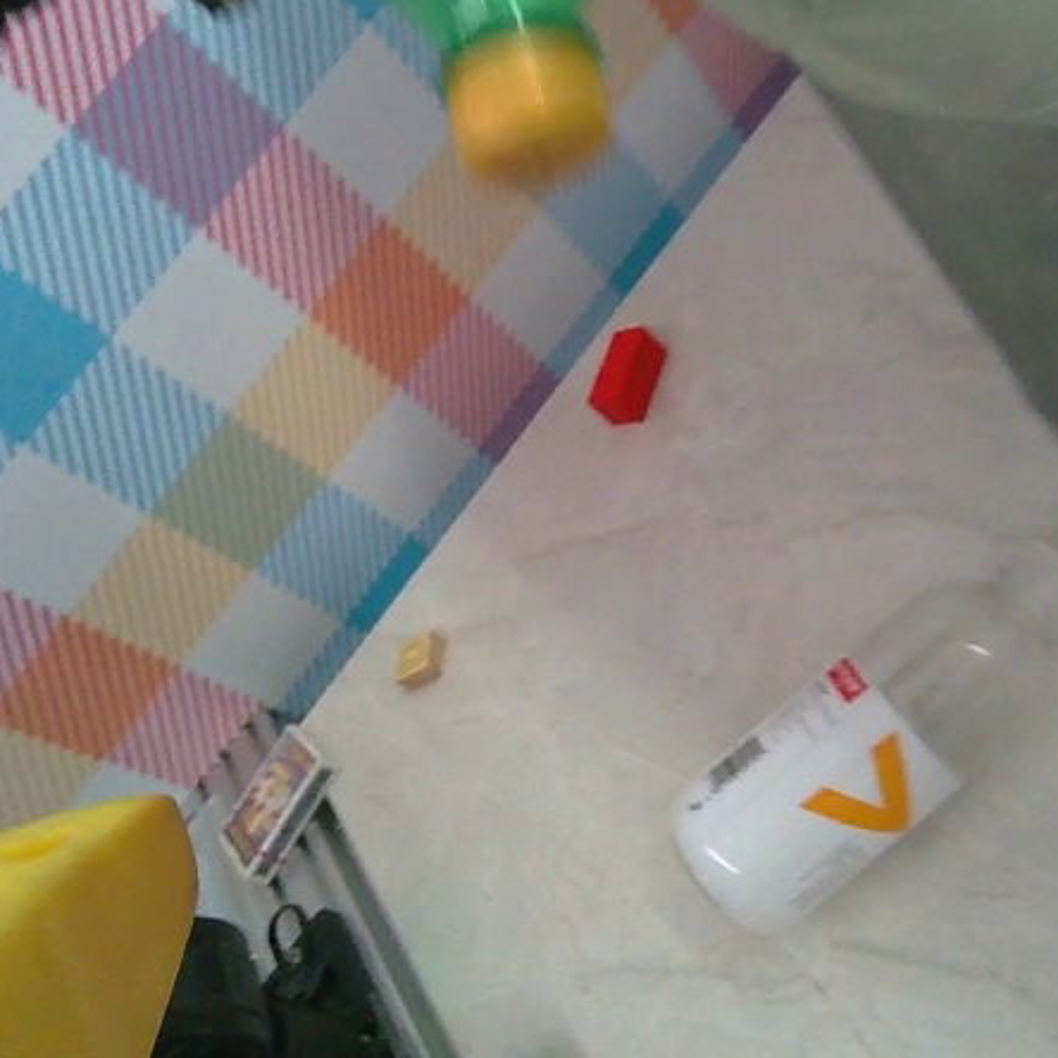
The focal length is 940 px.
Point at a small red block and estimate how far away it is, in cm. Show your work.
Location: (627, 375)
Edges: (609, 423), (647, 330)
Size in the image = √((647 − 609)² + (423 − 330)²) = 100 px
Real size ≈ 6.7 cm
Depth = focal length × real size / size in the image = 940 × 6.7 / 100 = 63.0 cm
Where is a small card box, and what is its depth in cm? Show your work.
Location: (277, 799)
Edges: (238, 867), (313, 746)
Size in the image = √((313 − 238)² + (867 − 746)²) = 142 px
Real size ≈ 9.0 cm
Depth = focal length × real size / size in the image = 940 × 9.0 / 142 = 59.6 cm
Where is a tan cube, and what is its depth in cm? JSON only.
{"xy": [420, 661], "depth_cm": 61.4}
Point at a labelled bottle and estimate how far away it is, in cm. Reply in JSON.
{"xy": [823, 785], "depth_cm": 34.2}
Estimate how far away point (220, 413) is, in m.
0.64
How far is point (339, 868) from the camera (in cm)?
57.8
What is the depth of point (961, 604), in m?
0.38
